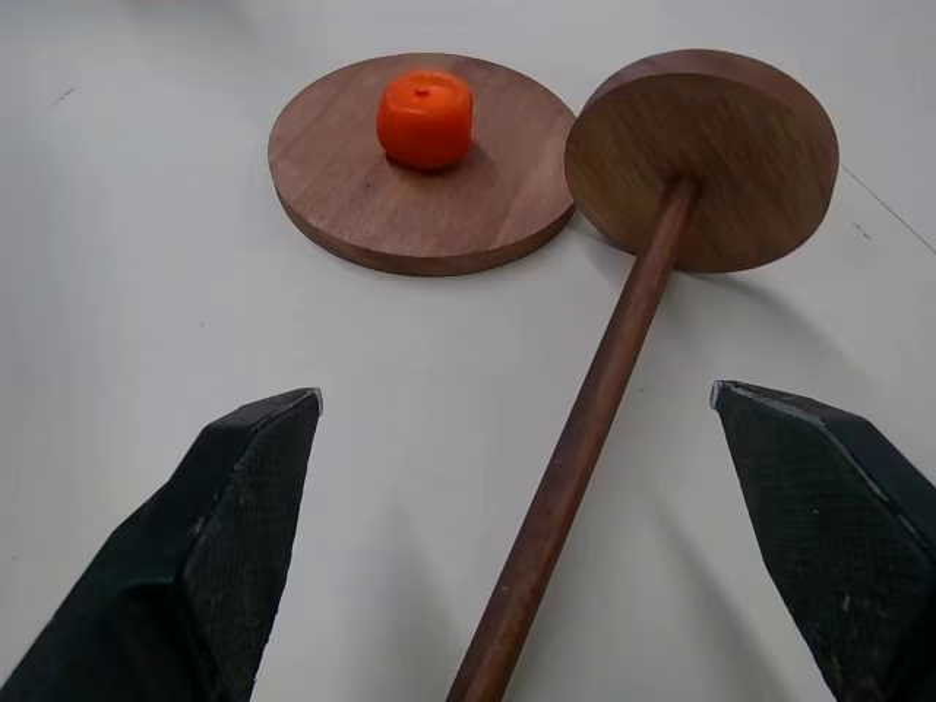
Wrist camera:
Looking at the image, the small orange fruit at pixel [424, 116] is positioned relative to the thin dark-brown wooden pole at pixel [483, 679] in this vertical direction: up.
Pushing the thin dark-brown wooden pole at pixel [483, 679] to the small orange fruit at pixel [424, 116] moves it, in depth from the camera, farther
